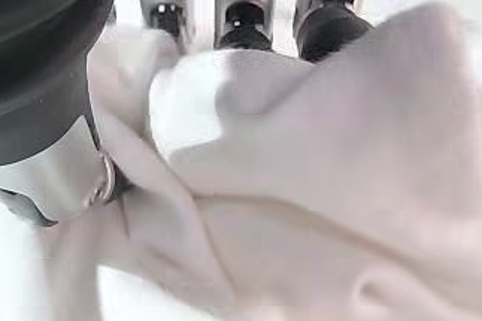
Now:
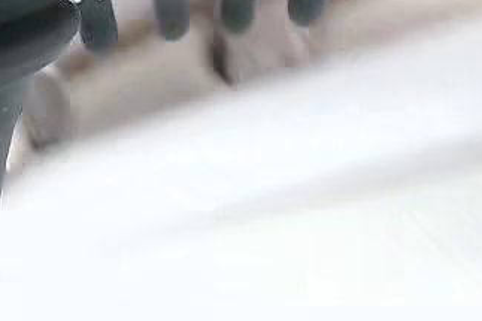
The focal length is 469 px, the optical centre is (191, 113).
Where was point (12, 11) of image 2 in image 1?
on the gripper
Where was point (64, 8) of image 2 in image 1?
on the gripper
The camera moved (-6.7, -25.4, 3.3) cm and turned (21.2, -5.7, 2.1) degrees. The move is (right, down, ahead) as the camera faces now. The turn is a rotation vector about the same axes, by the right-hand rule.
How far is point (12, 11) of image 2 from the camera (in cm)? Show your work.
Match in image 1: it moves with the camera, so can't triangulate
Depth by eye ≈ 6.1 cm
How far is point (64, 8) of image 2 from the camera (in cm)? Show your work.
Match in image 1: it moves with the camera, so can't triangulate
Depth by eye ≈ 7.2 cm
